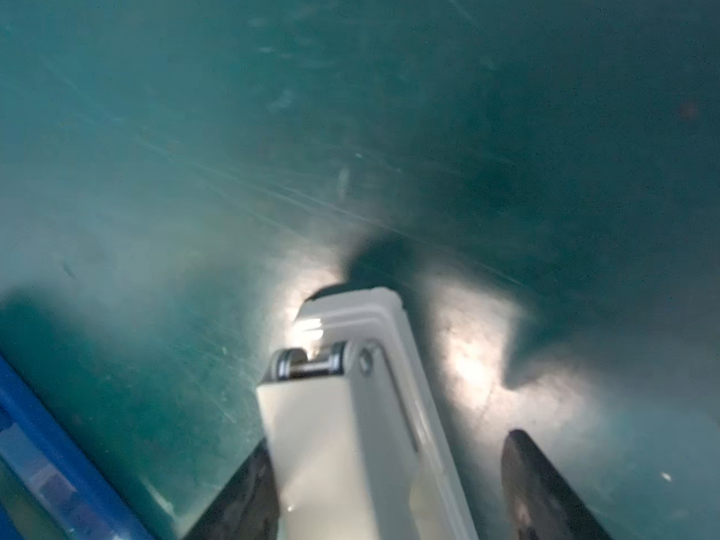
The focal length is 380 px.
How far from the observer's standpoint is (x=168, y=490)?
179 mm

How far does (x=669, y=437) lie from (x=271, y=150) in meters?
0.125

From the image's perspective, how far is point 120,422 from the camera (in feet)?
0.559

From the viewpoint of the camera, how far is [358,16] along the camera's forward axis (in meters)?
0.080

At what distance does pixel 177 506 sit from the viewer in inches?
7.20

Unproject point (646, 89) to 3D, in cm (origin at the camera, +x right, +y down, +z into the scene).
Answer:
(5.7, -3.3, 6.8)

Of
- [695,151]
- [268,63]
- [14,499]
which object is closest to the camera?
[695,151]

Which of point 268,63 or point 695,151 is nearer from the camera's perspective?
point 695,151

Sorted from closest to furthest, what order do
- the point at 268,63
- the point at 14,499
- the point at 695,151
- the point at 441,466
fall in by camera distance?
the point at 695,151
the point at 268,63
the point at 441,466
the point at 14,499

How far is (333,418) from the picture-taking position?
0.280 ft

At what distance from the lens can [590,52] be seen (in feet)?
0.226

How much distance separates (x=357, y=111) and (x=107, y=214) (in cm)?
9.1

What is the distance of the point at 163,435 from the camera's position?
0.539 ft

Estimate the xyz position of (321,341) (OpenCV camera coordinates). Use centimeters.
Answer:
(-1.0, 1.7, 10.3)

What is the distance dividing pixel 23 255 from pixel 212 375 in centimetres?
8.2

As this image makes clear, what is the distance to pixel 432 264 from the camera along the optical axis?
0.097 metres

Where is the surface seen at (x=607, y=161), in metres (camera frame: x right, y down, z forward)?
(0.053, -0.022, 0.075)

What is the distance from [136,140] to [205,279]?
0.140 ft

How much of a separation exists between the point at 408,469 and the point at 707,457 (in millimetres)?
76

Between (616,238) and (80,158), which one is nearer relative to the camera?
(616,238)

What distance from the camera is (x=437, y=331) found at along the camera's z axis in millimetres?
105

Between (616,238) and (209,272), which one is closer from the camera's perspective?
(616,238)

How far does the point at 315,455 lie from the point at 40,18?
0.131 meters
